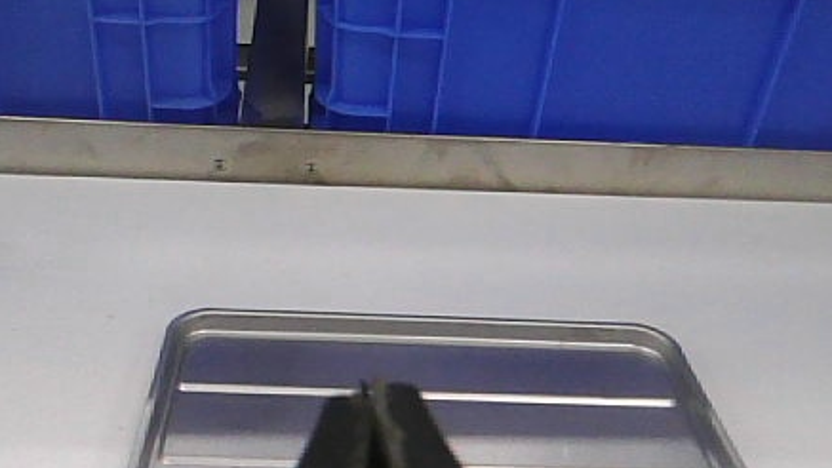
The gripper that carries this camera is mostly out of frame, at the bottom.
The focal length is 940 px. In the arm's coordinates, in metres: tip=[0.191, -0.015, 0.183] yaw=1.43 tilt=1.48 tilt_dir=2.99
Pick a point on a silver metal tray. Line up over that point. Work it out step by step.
Silver metal tray: pixel (583, 427)
Spot straight below the gripper: below the picture
Error right in the picture: about 0.094 m
Error up in the picture: about 0.224 m
Picture right, in the arm's axes = (cos(yaw), sin(yaw)) = (cos(1.43), sin(1.43)) = (0.140, 0.990)
Picture up, in the arm's axes = (-sin(yaw), cos(yaw)) = (-0.990, 0.140)
Move = error right * picture right + error up * picture up = 0.094 * (0.140, 0.990) + 0.224 * (-0.990, 0.140) = (-0.209, 0.124) m
Goal = tip + move = (0.191, -0.015) + (-0.209, 0.124) = (-0.018, 0.109) m
Length of the move = sqrt((-0.209)^2 + 0.124^2) = 0.243 m
Lined up before the move (within 0.02 m)? 0.243 >= 0.02, so no
